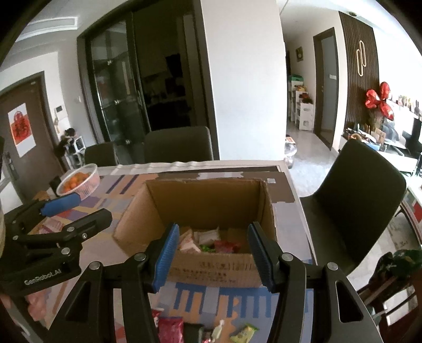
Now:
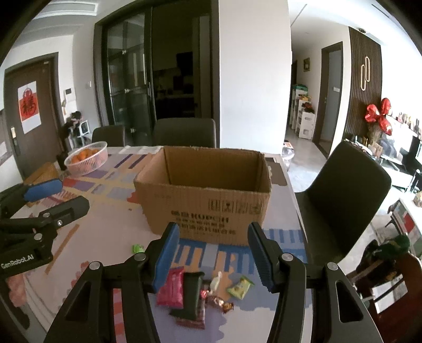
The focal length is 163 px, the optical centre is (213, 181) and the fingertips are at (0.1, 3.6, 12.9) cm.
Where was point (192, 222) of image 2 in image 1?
[189, 264]
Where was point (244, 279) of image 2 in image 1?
[247, 327]
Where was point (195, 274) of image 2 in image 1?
[196, 325]
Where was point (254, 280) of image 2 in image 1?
[259, 324]
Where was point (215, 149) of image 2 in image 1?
[207, 180]
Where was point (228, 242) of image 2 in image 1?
[230, 285]
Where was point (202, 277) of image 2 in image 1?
[203, 327]
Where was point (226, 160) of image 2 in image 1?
[221, 190]
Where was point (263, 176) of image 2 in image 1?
[265, 208]
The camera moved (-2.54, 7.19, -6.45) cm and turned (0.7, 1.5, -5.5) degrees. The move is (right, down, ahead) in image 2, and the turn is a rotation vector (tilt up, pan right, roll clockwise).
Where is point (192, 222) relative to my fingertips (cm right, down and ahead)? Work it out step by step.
Same point in image 1: (189, 264)
Lens distortion: too large to triangulate
Depth ≈ 29.0 cm
Right of the camera ≈ -3.9 cm
Down from the camera ≈ 7.5 cm
From the fingertips = (right, down, depth) - fingertips = (-3.9, 7.5, 29.0) - (0.1, 3.6, 12.9) = (-4.0, 3.9, 16.1) cm
Between the fingers? no
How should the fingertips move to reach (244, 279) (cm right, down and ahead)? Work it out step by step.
Same point in image 1: (247, 327)
Lens distortion: too large to triangulate
Depth ≈ 24.5 cm
Right of the camera ≈ 5.4 cm
Down from the camera ≈ 17.2 cm
From the fingertips = (right, down, depth) - fingertips = (5.4, 17.2, 24.5) - (0.1, 3.6, 12.9) = (5.3, 13.6, 11.6) cm
Between the fingers? no
